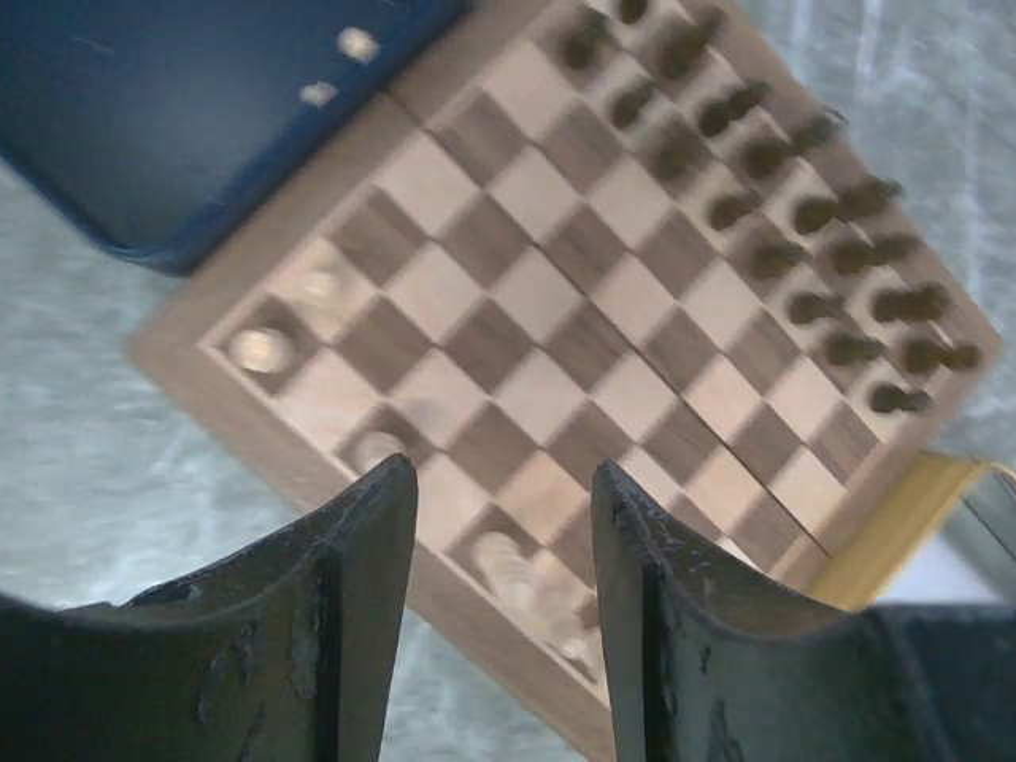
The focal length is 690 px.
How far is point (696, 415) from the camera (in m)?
0.305
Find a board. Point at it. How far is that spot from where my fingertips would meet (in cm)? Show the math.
Where the fingertips would meet: pixel (503, 466), depth ≈ 14.9 cm
Board: pixel (511, 310), depth ≈ 28.4 cm
Forward = object depth - fingertip depth = 28.4 - 14.9 = 13.5 cm
Right of the fingertips ≈ -0.2 cm
Down from the fingertips ≈ -4.9 cm
Distance = sqrt(forward^2 + right^2 + down^2) = sqrt(13.5^2 + (-0.2)^2 + (-4.9)^2) = 14.4 cm
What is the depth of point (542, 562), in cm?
29.3
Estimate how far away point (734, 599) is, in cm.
7.5
